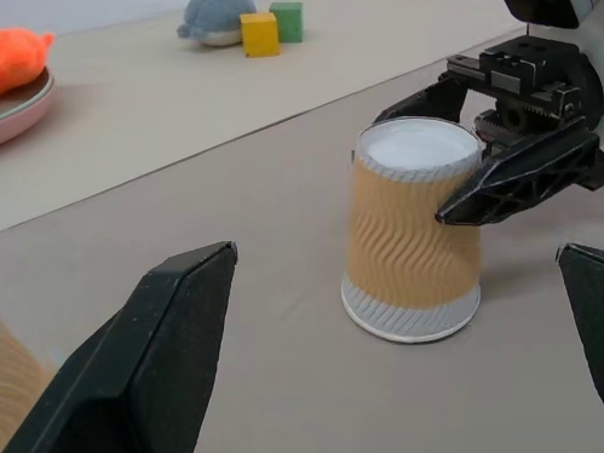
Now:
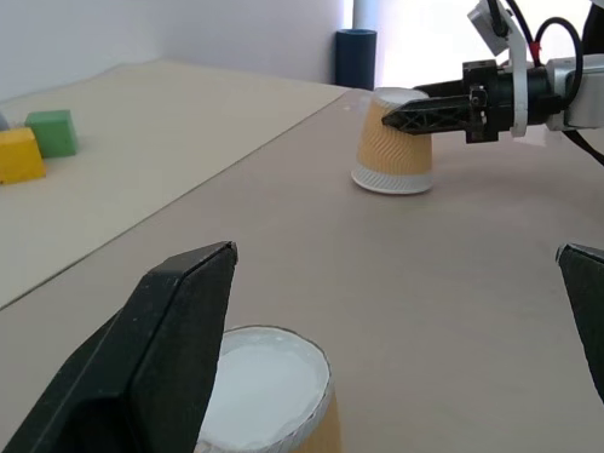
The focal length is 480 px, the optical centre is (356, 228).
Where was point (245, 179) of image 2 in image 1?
hidden
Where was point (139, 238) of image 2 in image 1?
[350, 110]
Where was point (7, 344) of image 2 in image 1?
[250, 163]
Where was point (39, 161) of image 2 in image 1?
[276, 41]
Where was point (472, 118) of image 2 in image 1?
moved
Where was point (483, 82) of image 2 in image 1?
moved
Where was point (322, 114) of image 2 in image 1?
hidden
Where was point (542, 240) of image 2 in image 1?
out of view
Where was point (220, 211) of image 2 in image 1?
hidden
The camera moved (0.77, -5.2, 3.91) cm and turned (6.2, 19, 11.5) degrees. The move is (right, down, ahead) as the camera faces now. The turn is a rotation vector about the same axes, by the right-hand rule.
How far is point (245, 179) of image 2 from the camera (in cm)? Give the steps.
Match in image 1: hidden, so can't triangulate
Depth ≈ 47.3 cm
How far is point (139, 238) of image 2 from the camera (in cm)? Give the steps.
Match in image 1: (350, 110)
Lens distortion: small
With the camera's turn undone = (350, 110) rotated by (-6.2, -19, -11.5) degrees = (167, 178)
Parallax in y = 178 − 238 = -60 px
Pixels from centre = 178 − 228 = -50 px
Depth = (focal length × move down − pixels from centre × move ahead) ÷ parallax = (480 × (-5.2) − (-50) × 3.91) ÷ (-60) = (-2496 − (-195.5)) ÷ (-60) = -2300.5 ÷ (-60) = 38.3 cm
